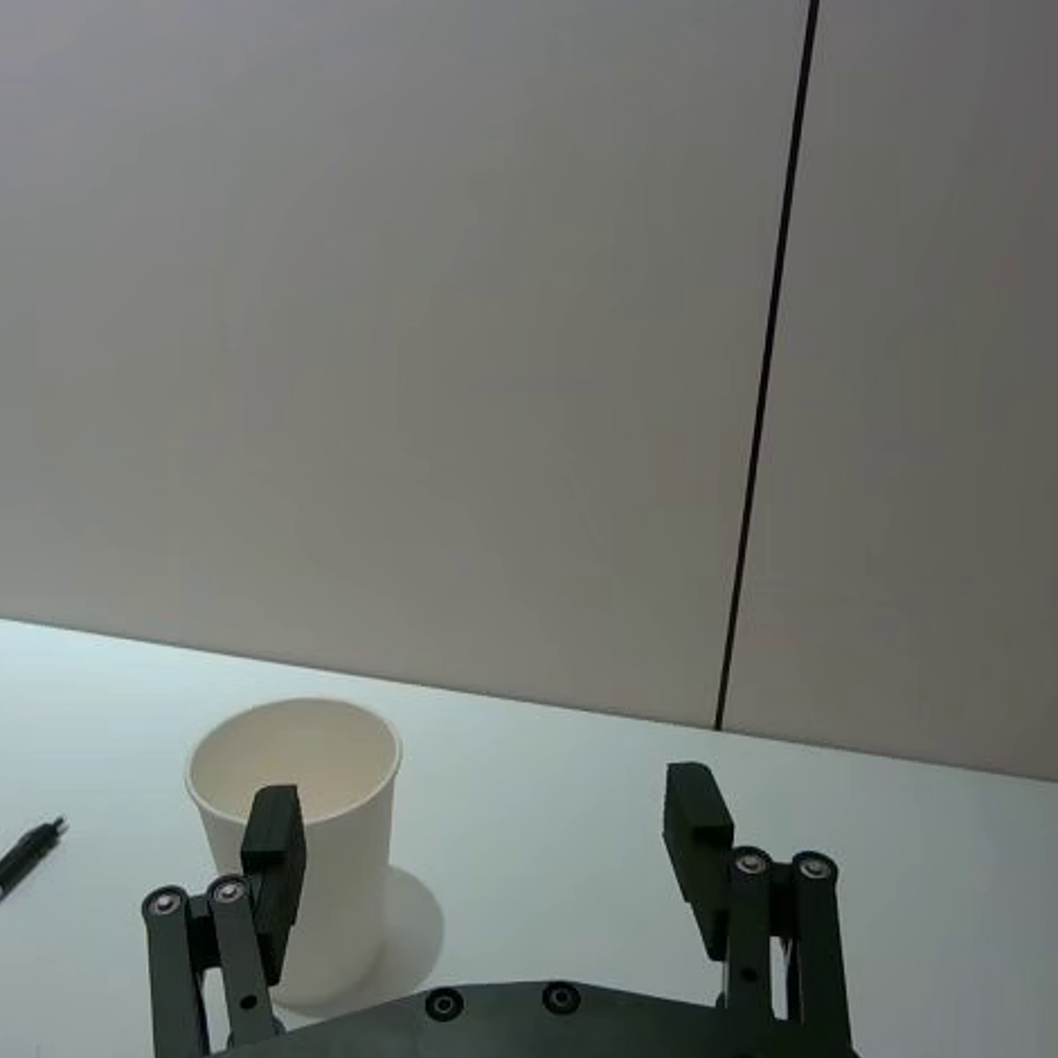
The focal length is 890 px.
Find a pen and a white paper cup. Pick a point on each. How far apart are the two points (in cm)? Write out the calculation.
Pen: at (41, 838), depth ≈ 47.4 cm
White paper cup: at (329, 748), depth ≈ 41.3 cm
Offset in the image plane ≈ 17.6 cm
Depth offset = 47.4 - 41.3 = 6.1 cm
Straight-line distance = √(offset in the image plane² + depth offset²) = √(17.6² + 6.1²) = 18.6 cm
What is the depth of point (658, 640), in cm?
56.5
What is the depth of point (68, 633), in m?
0.677
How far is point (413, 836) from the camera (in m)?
0.493
